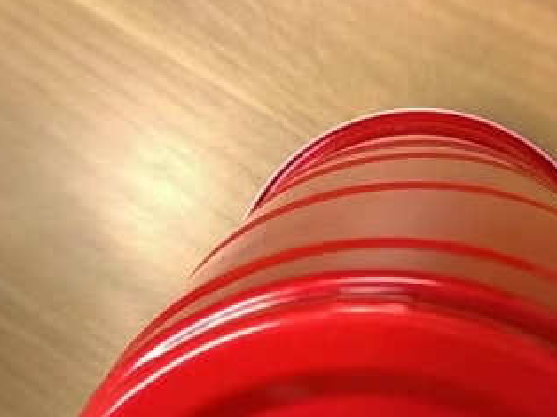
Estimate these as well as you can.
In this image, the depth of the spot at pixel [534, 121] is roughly 186mm.
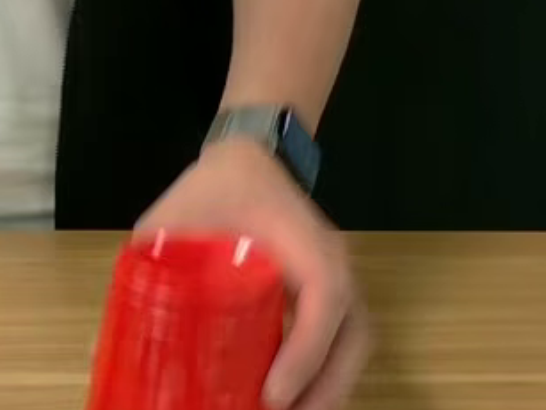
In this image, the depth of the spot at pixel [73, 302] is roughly 508mm.
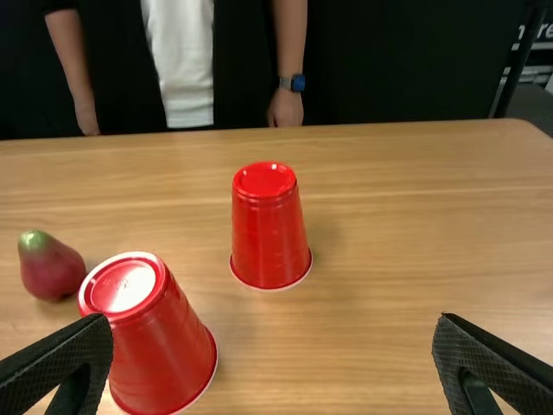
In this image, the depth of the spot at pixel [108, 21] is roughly 594mm.
